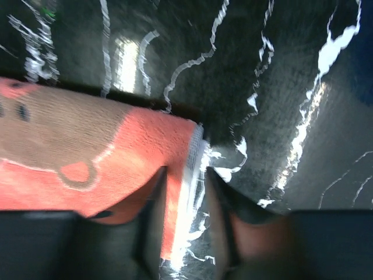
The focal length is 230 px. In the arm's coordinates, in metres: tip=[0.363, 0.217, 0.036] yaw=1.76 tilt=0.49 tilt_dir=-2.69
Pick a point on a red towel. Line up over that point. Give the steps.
Red towel: pixel (87, 146)
Going straight down, the gripper lands at: (186, 171)
Offset right in the image ≈ -0.070 m
Offset up in the image ≈ 0.012 m
Image right, in the arm's axes = (cos(yaw), sin(yaw)) = (cos(1.76), sin(1.76)) = (-0.188, 0.982)
Image up, in the arm's axes = (-sin(yaw), cos(yaw)) = (-0.982, -0.188)
Move = offset right × image right + offset up × image up = -0.070 × (-0.188, 0.982) + 0.012 × (-0.982, -0.188) = (0.001, -0.071) m
New position = tip + move = (0.363, 0.217) + (0.001, -0.071) = (0.364, 0.146) m
Length of the move = √(0.001² + (-0.071)²) = 0.071 m
Lined up already (within 0.02 m)? 0.071 ≥ 0.02, so no
